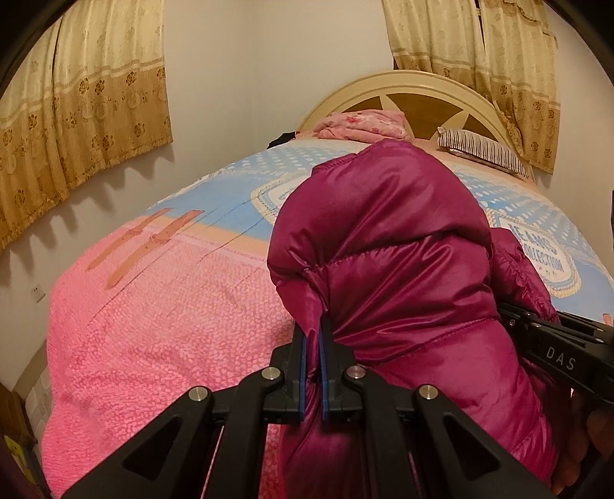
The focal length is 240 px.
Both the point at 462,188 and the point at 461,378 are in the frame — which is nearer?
the point at 461,378

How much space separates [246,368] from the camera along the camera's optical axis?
0.206 metres

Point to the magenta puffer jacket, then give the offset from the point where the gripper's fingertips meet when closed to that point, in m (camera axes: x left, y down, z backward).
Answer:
(384, 250), offset (-0.037, -0.042, 0.019)

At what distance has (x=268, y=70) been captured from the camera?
1.522 metres

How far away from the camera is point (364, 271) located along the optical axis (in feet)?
0.371

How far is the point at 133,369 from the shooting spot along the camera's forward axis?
0.614ft

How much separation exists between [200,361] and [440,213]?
0.238m

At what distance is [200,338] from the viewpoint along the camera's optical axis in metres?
0.232

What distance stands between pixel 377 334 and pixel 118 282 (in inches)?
15.91

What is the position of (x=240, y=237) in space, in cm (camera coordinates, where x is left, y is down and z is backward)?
(12.2, -4.6, -40.2)

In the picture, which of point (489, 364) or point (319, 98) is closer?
point (489, 364)

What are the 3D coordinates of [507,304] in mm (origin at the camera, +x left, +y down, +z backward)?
(-137, 28, -119)

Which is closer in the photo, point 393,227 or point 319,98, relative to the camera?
point 393,227

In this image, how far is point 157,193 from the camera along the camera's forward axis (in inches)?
49.43

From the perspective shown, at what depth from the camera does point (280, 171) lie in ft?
2.320

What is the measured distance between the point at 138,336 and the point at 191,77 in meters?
1.731

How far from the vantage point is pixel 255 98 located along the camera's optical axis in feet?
5.670

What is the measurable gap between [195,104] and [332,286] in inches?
70.37

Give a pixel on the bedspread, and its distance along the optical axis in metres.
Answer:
(154, 307), 0.266 metres
